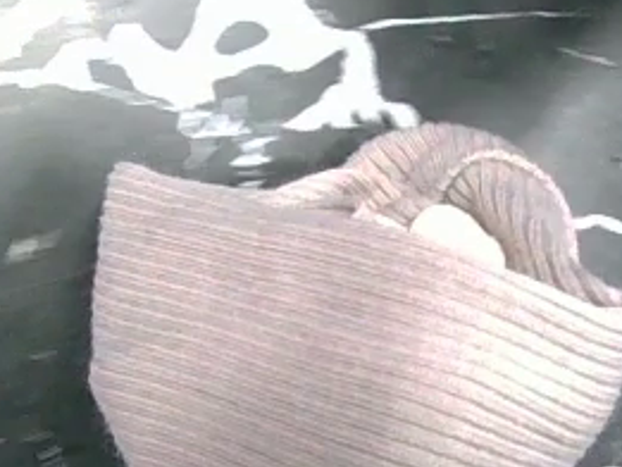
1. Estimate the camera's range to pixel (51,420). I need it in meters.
About 0.149 meters from the camera.
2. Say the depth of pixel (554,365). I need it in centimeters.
I'd say 8.8 centimeters.
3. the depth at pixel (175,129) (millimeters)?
151 millimeters from the camera.
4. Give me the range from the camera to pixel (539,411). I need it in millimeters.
The depth is 88 millimeters.
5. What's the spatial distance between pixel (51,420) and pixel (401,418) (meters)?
Estimated: 0.079 meters.
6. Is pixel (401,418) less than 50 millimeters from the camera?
No
